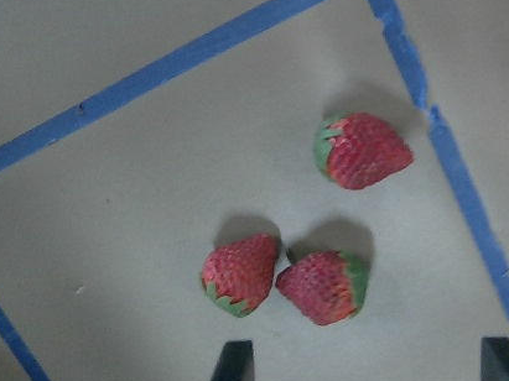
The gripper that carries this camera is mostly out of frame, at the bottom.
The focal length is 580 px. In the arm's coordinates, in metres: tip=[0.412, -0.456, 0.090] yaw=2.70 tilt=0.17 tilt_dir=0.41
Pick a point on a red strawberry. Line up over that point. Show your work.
Red strawberry: at (361, 150)
Spot straight below the gripper: (376, 236)
Error right in the image ≈ -0.005 m
Error up in the image ≈ 0.046 m
Image right, in the arm's axes = (cos(yaw), sin(yaw)) = (cos(2.70), sin(2.70)) = (-0.904, 0.427)
Image up, in the arm's axes = (-sin(yaw), cos(yaw)) = (-0.427, -0.904)
Move = error right · image right + error up · image up = -0.005 · (-0.904, 0.427) + 0.046 · (-0.427, -0.904) = (-0.015, -0.044) m
Target = tip + move = (0.412, -0.456) + (-0.015, -0.044) = (0.397, -0.500) m
Length of the move = √((-0.015)² + (-0.044)²) = 0.046 m
Lined up to begin with (within 0.02 m)? 0.046 ≥ 0.02, so no
